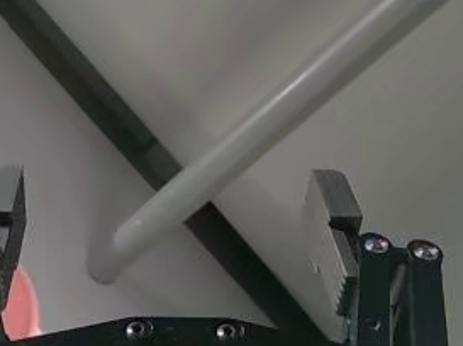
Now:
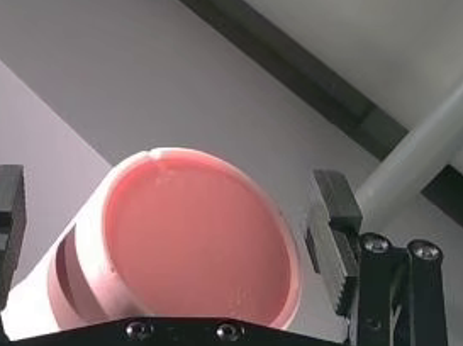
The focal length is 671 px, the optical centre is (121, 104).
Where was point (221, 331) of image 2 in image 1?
on the gripper
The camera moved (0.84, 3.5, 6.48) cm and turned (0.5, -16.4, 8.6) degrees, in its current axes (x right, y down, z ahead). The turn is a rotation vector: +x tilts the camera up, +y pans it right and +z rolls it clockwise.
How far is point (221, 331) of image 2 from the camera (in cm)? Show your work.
Same point in image 1: it moves with the camera, so can't triangulate
Estimated depth: about 12.2 cm
